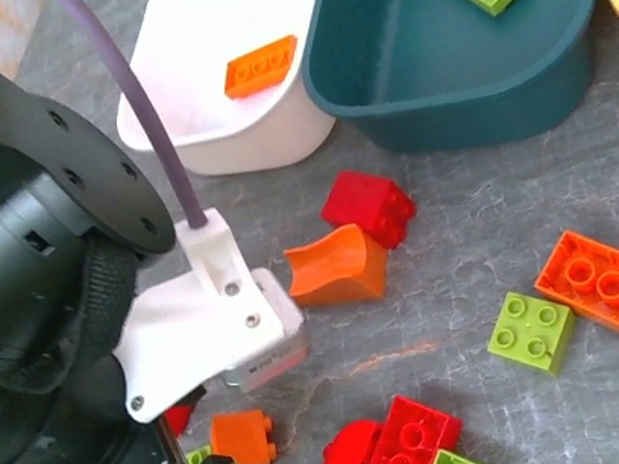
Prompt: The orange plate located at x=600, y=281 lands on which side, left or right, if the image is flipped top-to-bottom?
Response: right

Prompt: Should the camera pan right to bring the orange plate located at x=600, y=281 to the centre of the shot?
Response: yes

